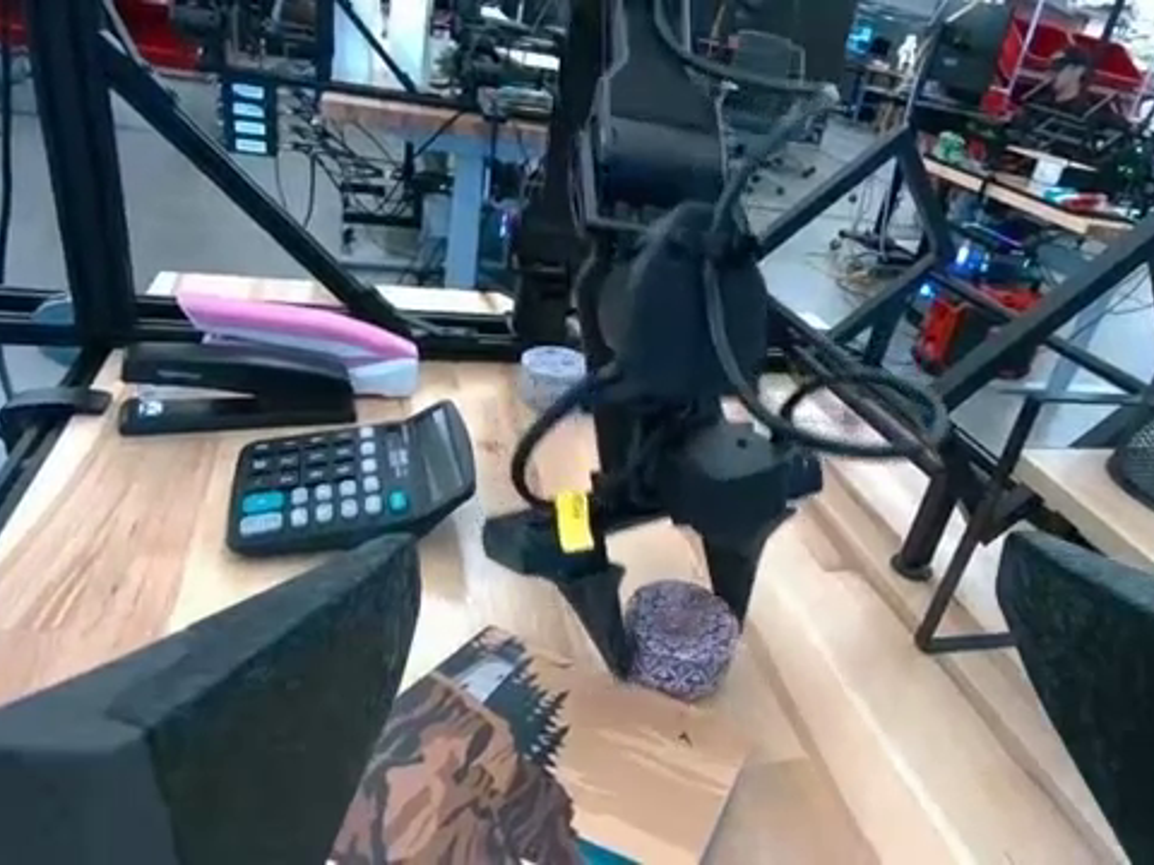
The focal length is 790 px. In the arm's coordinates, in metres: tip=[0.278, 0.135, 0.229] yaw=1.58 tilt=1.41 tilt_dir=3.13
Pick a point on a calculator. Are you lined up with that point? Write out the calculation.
Calculator: at (340, 488)
Spot straight below the gripper: below the image
Offset right in the image: about -0.173 m
Offset up in the image: about 0.320 m
Image right, in the arm's axes = (cos(yaw), sin(yaw)) = (cos(1.58), sin(1.58)) = (-0.009, 1.000)
Image up, in the arm's axes = (-sin(yaw), cos(yaw)) = (-1.000, -0.009)
Move = offset right * image right + offset up * image up = -0.173 * (-0.009, 1.000) + 0.320 * (-1.000, -0.009) = (-0.318, -0.176) m
Target = tip + move = (0.278, 0.135) + (-0.318, -0.176) = (-0.040, -0.041) m
Length of the move = sqrt((-0.318)^2 + (-0.176)^2) = 0.363 m
Lined up (within 0.02 m)? 0.363 >= 0.02, so no
